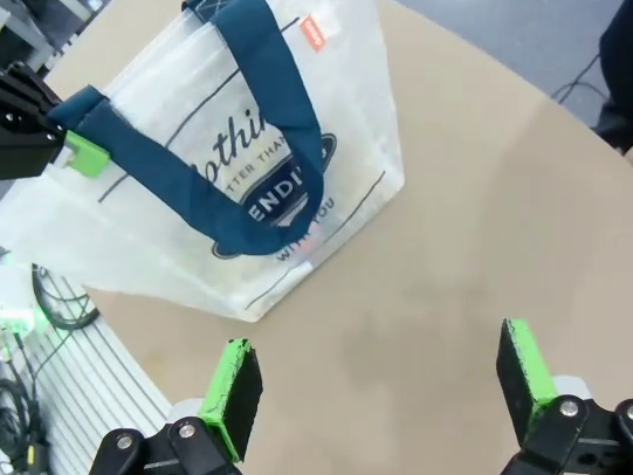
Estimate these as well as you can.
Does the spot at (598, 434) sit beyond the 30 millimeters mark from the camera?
yes
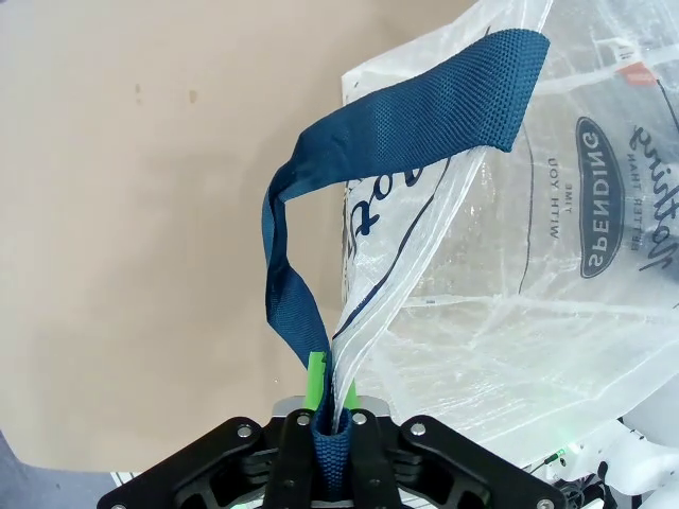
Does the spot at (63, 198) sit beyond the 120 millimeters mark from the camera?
yes
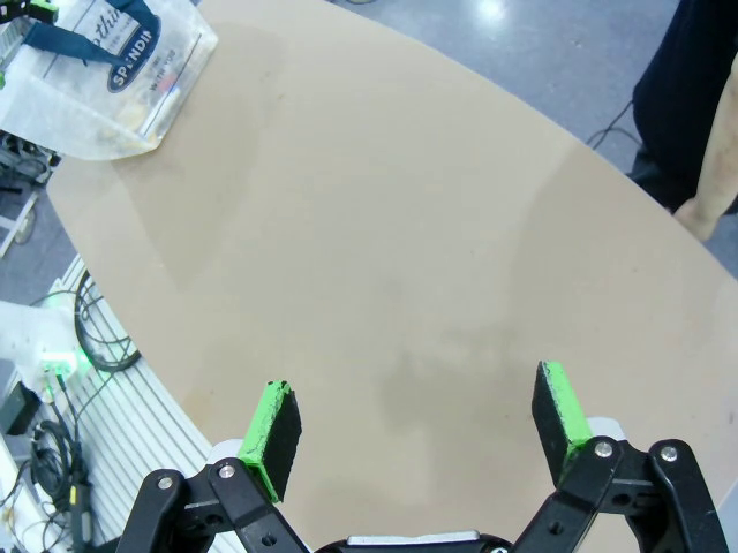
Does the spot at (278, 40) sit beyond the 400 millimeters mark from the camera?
yes
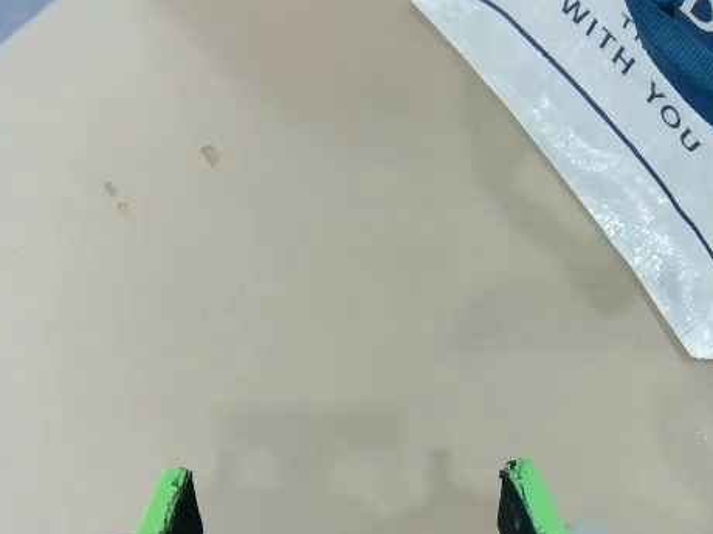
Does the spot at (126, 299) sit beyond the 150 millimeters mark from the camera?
yes
